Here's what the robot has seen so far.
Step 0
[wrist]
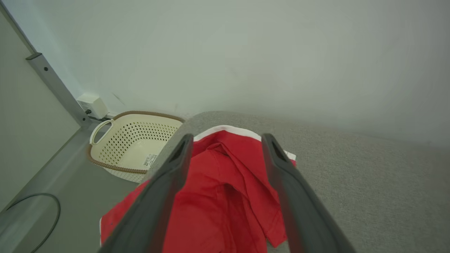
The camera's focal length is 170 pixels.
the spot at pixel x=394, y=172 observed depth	23 cm
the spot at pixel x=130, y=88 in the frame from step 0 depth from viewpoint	53 cm
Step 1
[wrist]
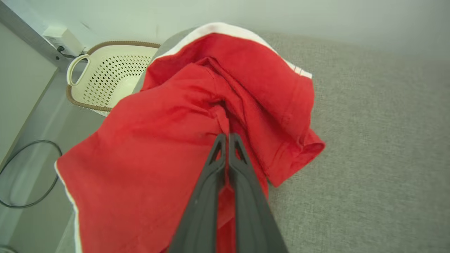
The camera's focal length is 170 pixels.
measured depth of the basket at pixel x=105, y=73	53 cm
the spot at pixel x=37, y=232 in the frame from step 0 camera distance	47 cm
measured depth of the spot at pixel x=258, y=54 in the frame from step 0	36 cm
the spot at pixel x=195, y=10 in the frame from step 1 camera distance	36 cm
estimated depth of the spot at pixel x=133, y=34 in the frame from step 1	47 cm
